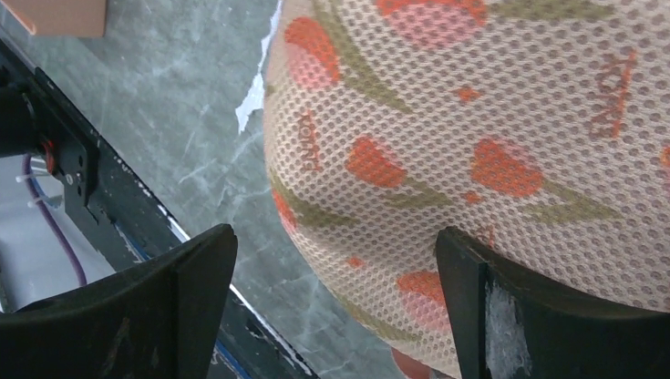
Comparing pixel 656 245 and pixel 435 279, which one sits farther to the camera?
pixel 435 279

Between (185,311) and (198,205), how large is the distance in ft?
0.598

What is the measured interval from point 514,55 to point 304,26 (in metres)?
0.068

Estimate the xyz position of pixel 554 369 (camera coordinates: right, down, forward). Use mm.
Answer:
(35, 29, 62)

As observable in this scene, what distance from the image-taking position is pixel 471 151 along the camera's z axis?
119mm

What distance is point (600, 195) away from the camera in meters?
0.103

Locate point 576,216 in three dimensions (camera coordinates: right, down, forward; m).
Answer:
(0.068, 0.008, 0.109)

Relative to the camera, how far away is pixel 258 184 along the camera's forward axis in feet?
0.769

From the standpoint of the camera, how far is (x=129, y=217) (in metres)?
0.341

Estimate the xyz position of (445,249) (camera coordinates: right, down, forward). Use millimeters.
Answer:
(36, 20, 129)

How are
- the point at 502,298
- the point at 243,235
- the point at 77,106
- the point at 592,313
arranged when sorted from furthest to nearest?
1. the point at 77,106
2. the point at 243,235
3. the point at 502,298
4. the point at 592,313

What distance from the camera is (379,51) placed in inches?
4.73

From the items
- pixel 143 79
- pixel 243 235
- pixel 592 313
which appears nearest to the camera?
pixel 592 313

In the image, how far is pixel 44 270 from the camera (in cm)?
51.1

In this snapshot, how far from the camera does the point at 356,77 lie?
12.7 cm

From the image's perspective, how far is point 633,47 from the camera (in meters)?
0.089

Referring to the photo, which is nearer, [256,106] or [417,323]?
[417,323]

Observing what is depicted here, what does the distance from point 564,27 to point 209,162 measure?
21.5 cm

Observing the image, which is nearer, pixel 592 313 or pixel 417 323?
pixel 592 313

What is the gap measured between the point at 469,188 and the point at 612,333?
0.261 ft

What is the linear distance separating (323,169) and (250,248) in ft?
0.423

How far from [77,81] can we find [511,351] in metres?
0.383

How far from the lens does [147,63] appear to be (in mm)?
269
